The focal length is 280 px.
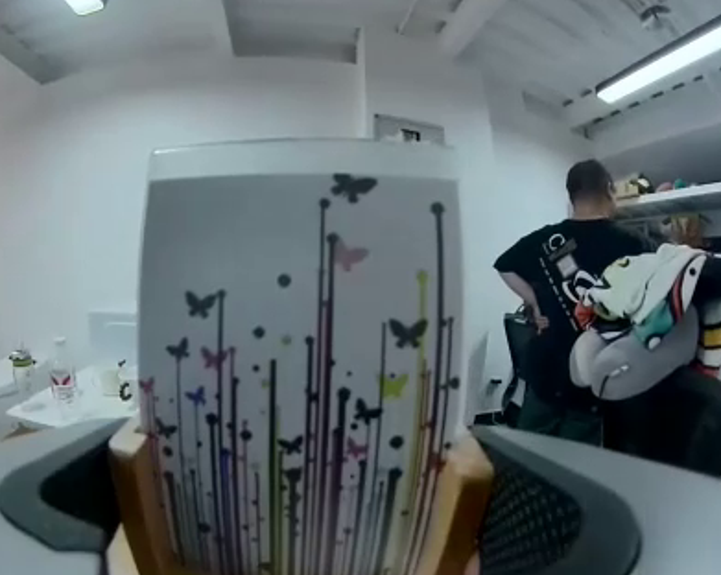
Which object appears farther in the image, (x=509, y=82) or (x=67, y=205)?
(x=509, y=82)

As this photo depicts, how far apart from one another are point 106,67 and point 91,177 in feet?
3.17

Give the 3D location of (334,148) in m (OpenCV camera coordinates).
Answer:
(-0.007, -0.046, 0.087)

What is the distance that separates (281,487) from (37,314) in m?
2.52

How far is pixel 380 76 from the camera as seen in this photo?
5.429 ft

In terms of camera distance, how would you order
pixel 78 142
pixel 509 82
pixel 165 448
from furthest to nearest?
pixel 509 82
pixel 78 142
pixel 165 448

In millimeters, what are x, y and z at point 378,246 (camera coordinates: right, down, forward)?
(6, -13, 87)

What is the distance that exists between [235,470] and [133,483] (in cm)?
3.4

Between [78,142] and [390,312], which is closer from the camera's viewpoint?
[390,312]

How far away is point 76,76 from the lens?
3.755ft

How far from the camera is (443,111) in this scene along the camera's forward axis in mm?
1791

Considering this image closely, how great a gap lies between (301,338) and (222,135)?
193.5 centimetres

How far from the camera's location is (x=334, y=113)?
1.71 m

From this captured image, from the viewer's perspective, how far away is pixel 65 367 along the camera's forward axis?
0.44m

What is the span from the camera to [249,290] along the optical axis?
8.0 cm

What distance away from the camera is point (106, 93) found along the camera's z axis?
1.24 m

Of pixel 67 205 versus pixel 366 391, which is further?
pixel 67 205

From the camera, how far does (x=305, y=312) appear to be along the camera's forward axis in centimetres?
8.3

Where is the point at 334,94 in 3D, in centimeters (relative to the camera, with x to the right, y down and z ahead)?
(-12.3, -132.6, 171.5)

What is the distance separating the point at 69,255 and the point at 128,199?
60.2 cm

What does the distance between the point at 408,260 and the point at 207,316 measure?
6.5 centimetres

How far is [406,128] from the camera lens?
1.71 m

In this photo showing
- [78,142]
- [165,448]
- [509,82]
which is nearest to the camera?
[165,448]
